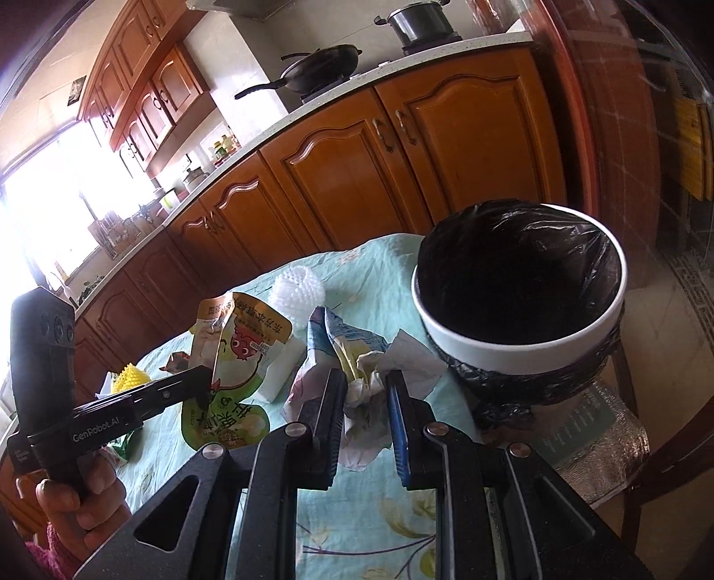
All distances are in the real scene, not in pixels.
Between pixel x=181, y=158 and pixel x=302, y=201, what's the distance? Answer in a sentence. Pixel x=181, y=158 and pixel x=302, y=201 sit about 1.478 m from each other.
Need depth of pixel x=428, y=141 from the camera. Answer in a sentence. The z-distance from the camera to pixel x=428, y=141 is 0.653 m.
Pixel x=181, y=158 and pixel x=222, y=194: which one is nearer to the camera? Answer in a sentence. Looking at pixel x=181, y=158 and pixel x=222, y=194, what sits nearer the lens is pixel x=222, y=194.
